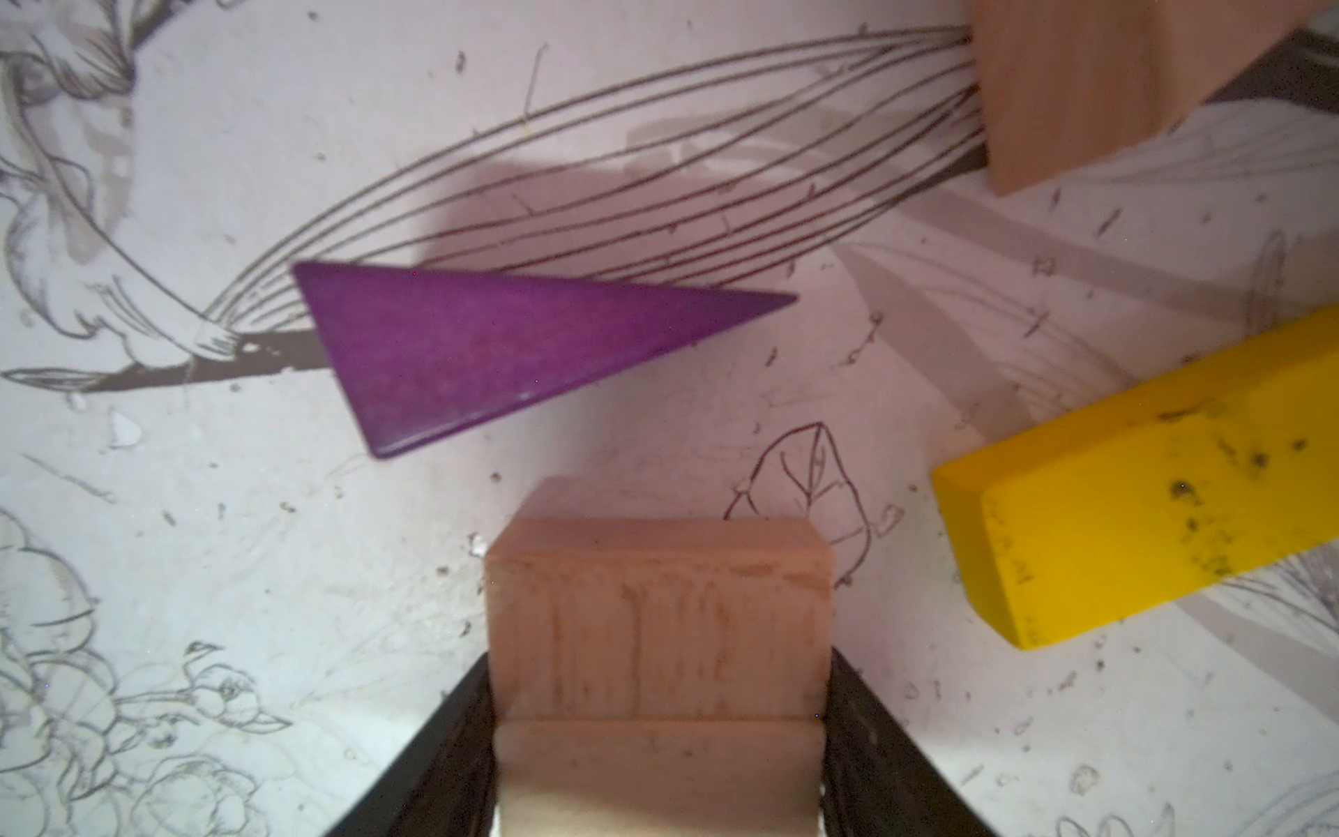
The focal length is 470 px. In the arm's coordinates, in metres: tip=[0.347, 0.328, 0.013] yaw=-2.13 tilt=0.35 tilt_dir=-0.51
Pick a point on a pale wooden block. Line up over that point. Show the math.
Pale wooden block: pixel (656, 616)
Spot straight below the gripper: (662, 678)
Error right in the image ≈ -0.001 m
Error up in the image ≈ 0.020 m
Image right, in the arm's axes = (cos(yaw), sin(yaw)) = (cos(-2.13), sin(-2.13)) = (-0.531, -0.848)
Image up, in the arm's axes = (-sin(yaw), cos(yaw)) = (0.848, -0.531)
Move = error right × image right + error up × image up = -0.001 × (-0.531, -0.848) + 0.020 × (0.848, -0.531) = (0.017, -0.010) m
Goal = tip + move = (0.347, 0.328) + (0.017, -0.010) = (0.364, 0.318) m
Length of the move = √(0.017² + (-0.010)²) = 0.01972 m
Lined up to begin with (within 0.02 m)? 0.01972 < 0.02, so yes
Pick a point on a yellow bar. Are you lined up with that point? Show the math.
Yellow bar: pixel (1144, 478)
Spot straight below the gripper: (662, 678)
Error right in the image ≈ 0.078 m
Error up in the image ≈ 0.043 m
Image right, in the arm's axes = (cos(yaw), sin(yaw)) = (cos(-2.13), sin(-2.13)) = (-0.531, -0.848)
Image up, in the arm's axes = (-sin(yaw), cos(yaw)) = (0.848, -0.531)
Move = error right × image right + error up × image up = 0.078 × (-0.531, -0.848) + 0.043 × (0.848, -0.531) = (-0.005, -0.089) m
Goal = tip + move = (0.347, 0.328) + (-0.005, -0.089) = (0.342, 0.239) m
Length of the move = √((-0.005)² + (-0.089)²) = 0.089 m
Lined up (within 0.02 m)? 0.089 ≥ 0.02, so no
